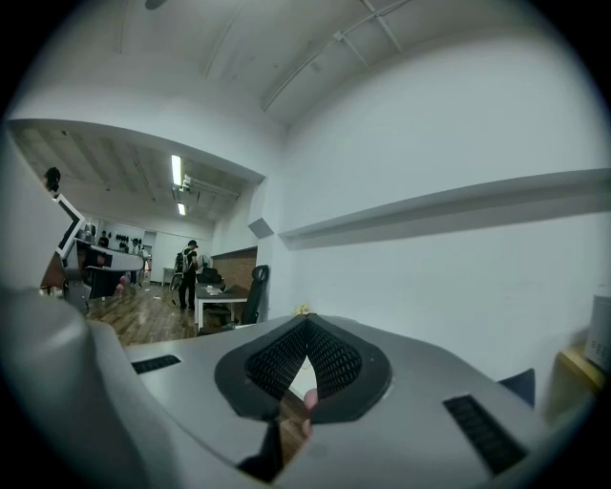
Q: What's the depth to the point at <334, 302> in centimetres? Tell me briefly.
A: 98.0 cm, roughly.
Q: Determine whether the point at <266, 344> or the point at <313, 123> is closer to the camera. Answer in a sentence.
A: It looks like the point at <266, 344> is nearer.
Q: Can you measure the point at <261, 294> to the point at <303, 352> in centimetres? Tell me briefly.
A: Best guess: 122.4 cm.
